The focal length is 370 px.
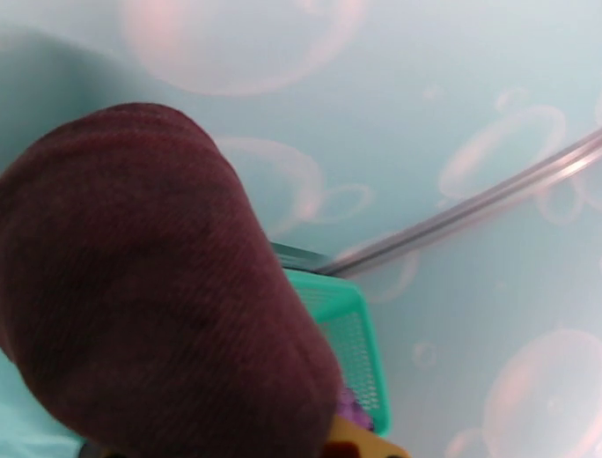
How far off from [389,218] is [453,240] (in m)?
0.146

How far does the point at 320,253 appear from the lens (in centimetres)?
67.8

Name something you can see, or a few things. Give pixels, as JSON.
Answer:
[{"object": "trousers", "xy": [150, 318]}]

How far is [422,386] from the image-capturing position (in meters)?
0.621

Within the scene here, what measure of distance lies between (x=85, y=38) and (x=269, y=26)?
122mm

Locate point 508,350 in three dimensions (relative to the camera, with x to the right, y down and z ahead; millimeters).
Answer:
(375, 210, 545)

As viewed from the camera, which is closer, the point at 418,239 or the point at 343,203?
the point at 343,203

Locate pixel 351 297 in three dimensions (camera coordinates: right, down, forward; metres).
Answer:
(0.085, 0.112, 0.605)

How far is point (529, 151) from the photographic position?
49.8 centimetres

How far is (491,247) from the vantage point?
1.961 ft

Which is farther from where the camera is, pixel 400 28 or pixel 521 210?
pixel 521 210

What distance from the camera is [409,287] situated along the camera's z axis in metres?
0.676

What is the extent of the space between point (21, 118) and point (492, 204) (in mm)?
681

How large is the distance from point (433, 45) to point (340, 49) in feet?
0.284

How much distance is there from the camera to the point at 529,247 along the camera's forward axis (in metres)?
0.556

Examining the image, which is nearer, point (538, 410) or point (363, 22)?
point (363, 22)

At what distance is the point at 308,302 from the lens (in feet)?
1.898

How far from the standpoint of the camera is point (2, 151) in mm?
225
